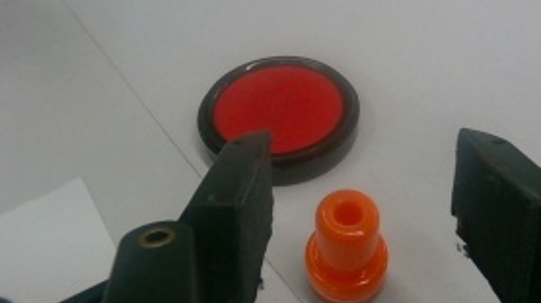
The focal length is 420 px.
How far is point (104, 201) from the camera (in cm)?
16.6
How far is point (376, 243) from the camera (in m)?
0.130
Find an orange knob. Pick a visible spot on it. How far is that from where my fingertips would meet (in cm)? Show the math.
Where the fingertips would meet: pixel (359, 164), depth ≈ 11.2 cm
Orange knob: pixel (345, 255), depth ≈ 11.8 cm
Ahead = object depth - fingertip depth = 11.8 - 11.2 = 0.6 cm
Right of the fingertips ≈ -0.3 cm
Down from the fingertips ≈ 2.6 cm
Straight-line distance = √(ahead² + right² + down²) = √(0.6² + (-0.3)² + 2.6²) = 2.7 cm
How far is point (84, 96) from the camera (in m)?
0.211
